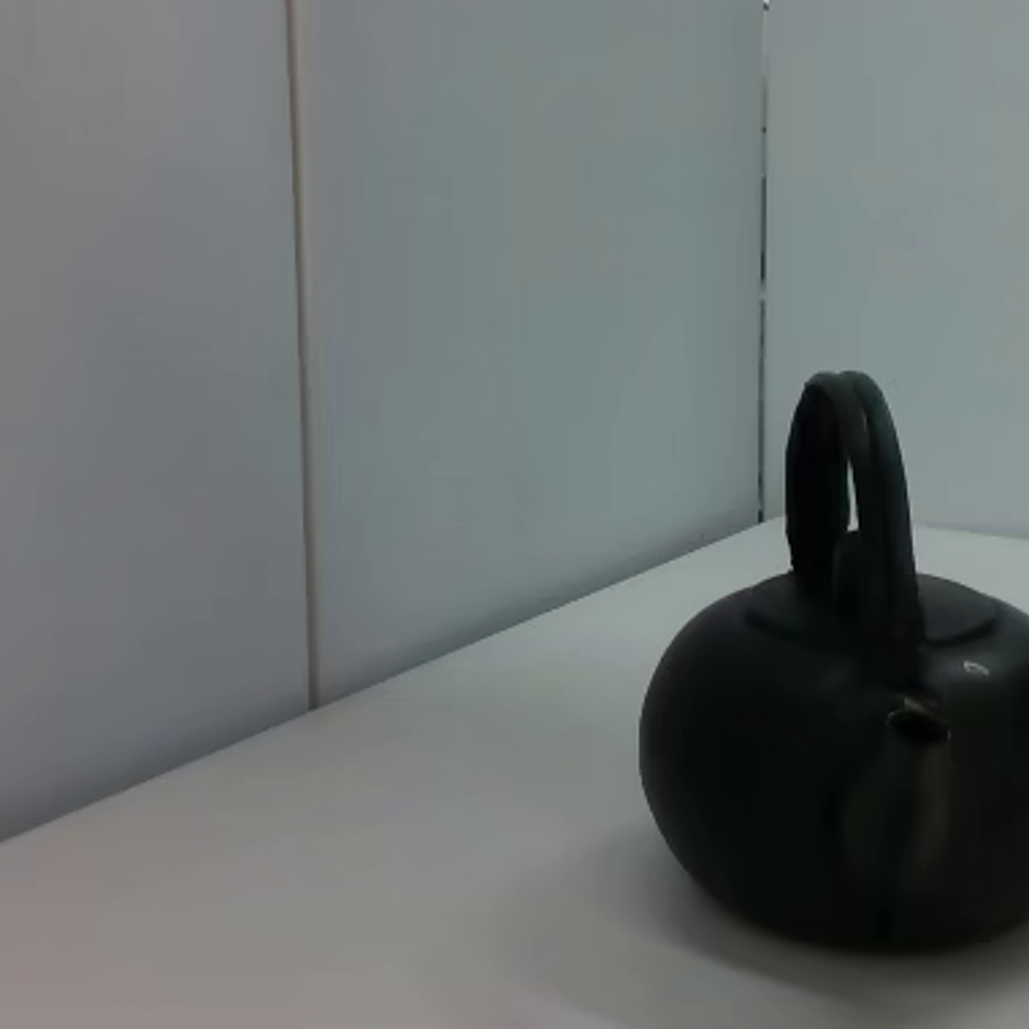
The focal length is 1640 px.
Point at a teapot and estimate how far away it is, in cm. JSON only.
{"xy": [873, 754], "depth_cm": 43.8}
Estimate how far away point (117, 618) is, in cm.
59.3
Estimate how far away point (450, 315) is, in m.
0.736
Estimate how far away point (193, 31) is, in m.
0.599
